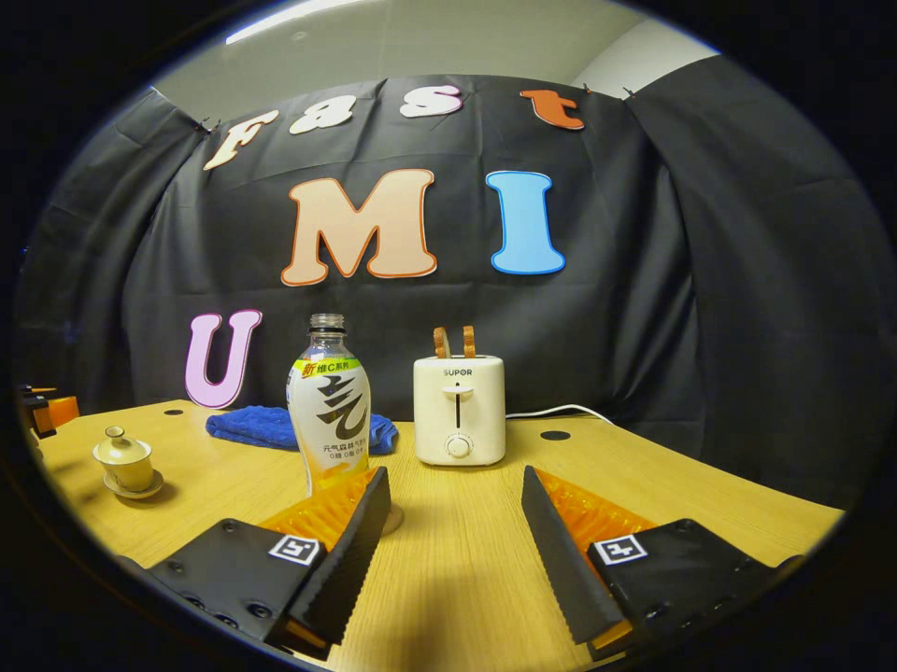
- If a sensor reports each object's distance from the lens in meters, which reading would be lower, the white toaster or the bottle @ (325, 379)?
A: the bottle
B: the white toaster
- A
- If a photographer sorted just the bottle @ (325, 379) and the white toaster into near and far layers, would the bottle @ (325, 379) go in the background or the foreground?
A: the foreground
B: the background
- A
